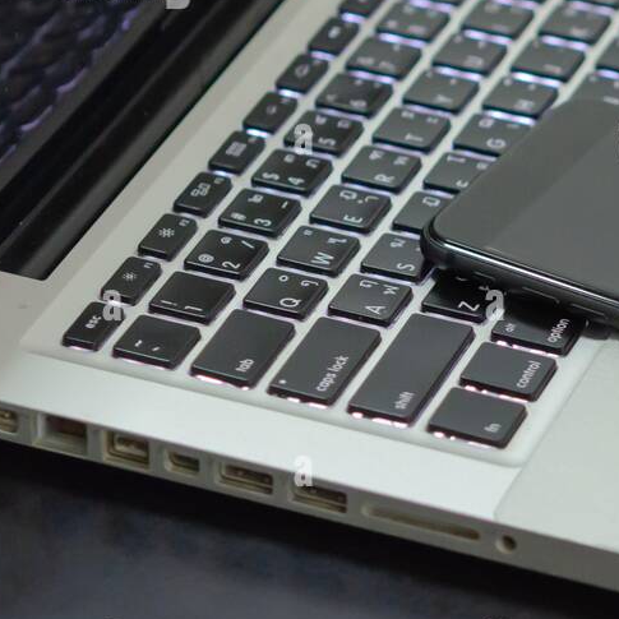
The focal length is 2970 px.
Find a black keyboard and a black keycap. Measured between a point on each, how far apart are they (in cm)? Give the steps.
Black keyboard: at (448, 109), depth ≈ 76.1 cm
Black keycap: at (411, 369), depth ≈ 68.3 cm
Offset across the image ≈ 6.2 cm
Depth offset = 76.1 − 68.3 = 7.8 cm
Total distance = √(offset across the image² + depth offset²) = √(6.2² + 7.8²) = 10.0 cm
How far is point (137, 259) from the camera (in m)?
0.714
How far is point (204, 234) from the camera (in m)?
0.722
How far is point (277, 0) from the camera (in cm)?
80.1
